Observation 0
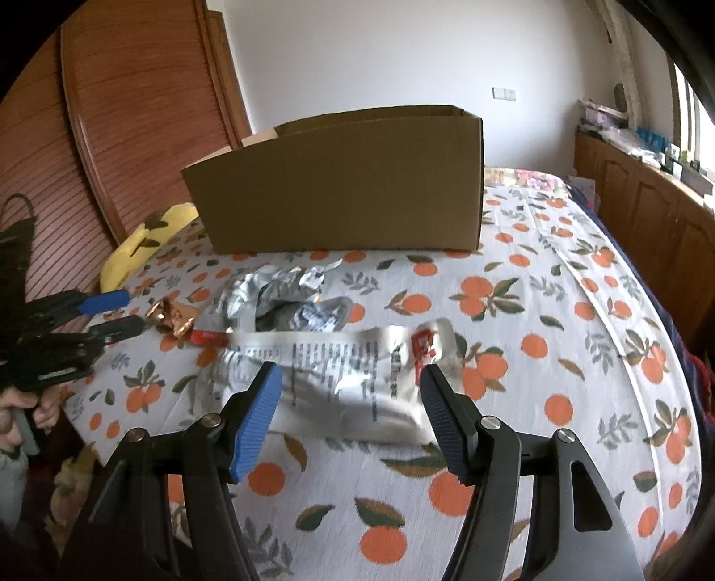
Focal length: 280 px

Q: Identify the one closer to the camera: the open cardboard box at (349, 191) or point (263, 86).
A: The open cardboard box at (349, 191)
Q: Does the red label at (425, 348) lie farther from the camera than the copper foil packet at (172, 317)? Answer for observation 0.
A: No
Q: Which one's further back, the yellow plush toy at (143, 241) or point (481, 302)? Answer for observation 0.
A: The yellow plush toy at (143, 241)
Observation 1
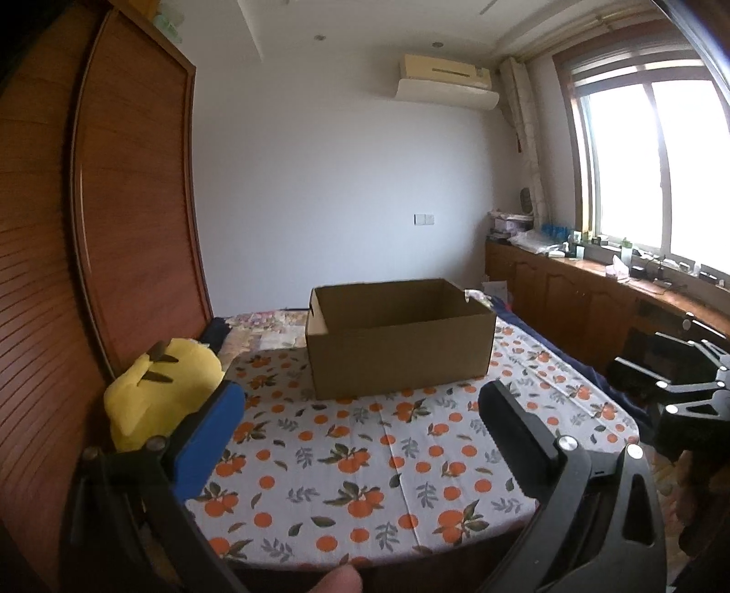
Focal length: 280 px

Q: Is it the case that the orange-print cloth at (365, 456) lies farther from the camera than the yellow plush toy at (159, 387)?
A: No
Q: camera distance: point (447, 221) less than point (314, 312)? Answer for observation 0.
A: No
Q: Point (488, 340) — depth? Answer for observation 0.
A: Roughly 6.4 inches
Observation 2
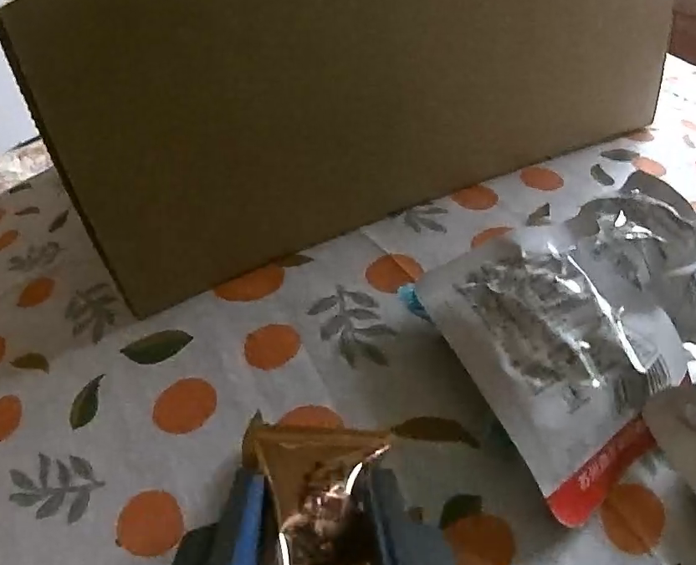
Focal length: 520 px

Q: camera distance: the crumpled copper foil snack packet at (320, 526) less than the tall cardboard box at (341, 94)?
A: Yes
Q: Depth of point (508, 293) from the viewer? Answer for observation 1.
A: Roughly 80.5 inches
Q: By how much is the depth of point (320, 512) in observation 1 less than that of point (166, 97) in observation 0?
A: 15.4 inches
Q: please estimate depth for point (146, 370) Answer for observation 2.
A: Roughly 6.4 inches
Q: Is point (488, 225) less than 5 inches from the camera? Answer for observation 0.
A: No
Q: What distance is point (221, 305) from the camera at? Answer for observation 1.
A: Roughly 87.0 inches
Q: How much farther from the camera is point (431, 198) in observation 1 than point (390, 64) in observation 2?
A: 78.0 inches
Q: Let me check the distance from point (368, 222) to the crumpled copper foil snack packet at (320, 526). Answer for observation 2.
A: Roughly 5.1 inches
